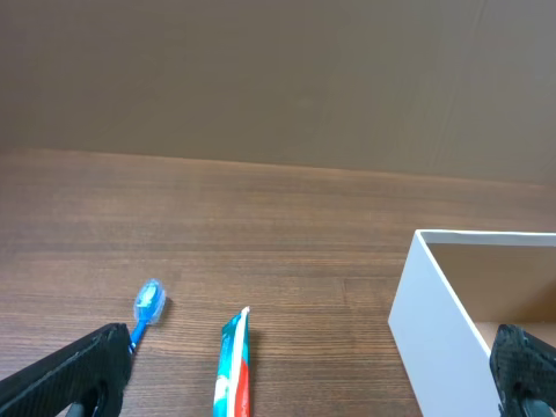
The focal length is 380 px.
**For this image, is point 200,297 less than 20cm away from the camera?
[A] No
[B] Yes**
A

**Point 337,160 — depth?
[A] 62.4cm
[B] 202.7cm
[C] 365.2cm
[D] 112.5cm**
A

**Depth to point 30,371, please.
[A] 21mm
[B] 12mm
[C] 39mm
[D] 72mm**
D

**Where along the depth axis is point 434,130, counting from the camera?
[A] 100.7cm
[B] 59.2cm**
B

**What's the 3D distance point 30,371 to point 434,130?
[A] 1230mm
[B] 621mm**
B

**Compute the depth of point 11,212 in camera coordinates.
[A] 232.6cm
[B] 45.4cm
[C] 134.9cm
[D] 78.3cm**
B

